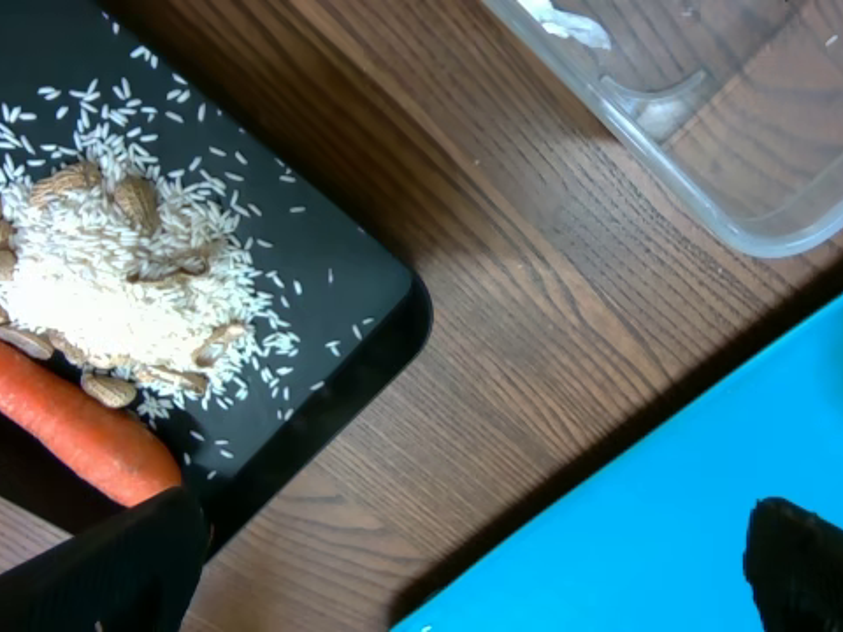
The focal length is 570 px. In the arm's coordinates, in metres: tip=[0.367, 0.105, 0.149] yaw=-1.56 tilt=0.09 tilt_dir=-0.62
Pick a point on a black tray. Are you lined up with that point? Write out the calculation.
Black tray: at (336, 301)
Where the gripper would land: (458, 256)
Error right in the picture: about -0.051 m
Error up in the picture: about -0.019 m
Picture right, in the arm's axes = (cos(yaw), sin(yaw)) = (cos(-1.56), sin(-1.56)) = (0.011, -1.000)
Picture up, in the arm's axes = (-sin(yaw), cos(yaw)) = (1.000, 0.011)
Move = error right * picture right + error up * picture up = -0.051 * (0.011, -1.000) + (-0.019) * (1.000, 0.011) = (-0.020, 0.051) m
New position = tip + move = (0.367, 0.105) + (-0.020, 0.051) = (0.347, 0.156) m
Distance to move = sqrt((-0.020)^2 + 0.051^2) = 0.055 m
Lined up (within 0.02 m)? 0.055 >= 0.02, so no
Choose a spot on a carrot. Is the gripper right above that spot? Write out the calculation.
Carrot: at (44, 413)
Where the gripper would land: (458, 256)
Error right in the picture: about -0.172 m
Error up in the picture: about -0.062 m
Picture right, in the arm's axes = (cos(yaw), sin(yaw)) = (cos(-1.56), sin(-1.56)) = (0.011, -1.000)
Picture up, in the arm's axes = (-sin(yaw), cos(yaw)) = (1.000, 0.011)
Move = error right * picture right + error up * picture up = -0.172 * (0.011, -1.000) + (-0.062) * (1.000, 0.011) = (-0.064, 0.171) m
New position = tip + move = (0.367, 0.105) + (-0.064, 0.171) = (0.303, 0.276) m
Distance to move = sqrt((-0.064)^2 + 0.171^2) = 0.183 m
Lined up (within 0.02 m)? 0.183 >= 0.02, so no
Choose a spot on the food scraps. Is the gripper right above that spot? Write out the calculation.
Food scraps: at (108, 280)
Where the gripper would land: (458, 256)
Error right in the picture: about -0.132 m
Error up in the picture: about -0.003 m
Picture right, in the arm's axes = (cos(yaw), sin(yaw)) = (cos(-1.56), sin(-1.56)) = (0.011, -1.000)
Picture up, in the arm's axes = (-sin(yaw), cos(yaw)) = (1.000, 0.011)
Move = error right * picture right + error up * picture up = -0.132 * (0.011, -1.000) + (-0.003) * (1.000, 0.011) = (-0.004, 0.132) m
New position = tip + move = (0.367, 0.105) + (-0.004, 0.132) = (0.363, 0.237) m
Distance to move = sqrt((-0.004)^2 + 0.132^2) = 0.132 m
Lined up (within 0.02 m)? 0.132 >= 0.02, so no
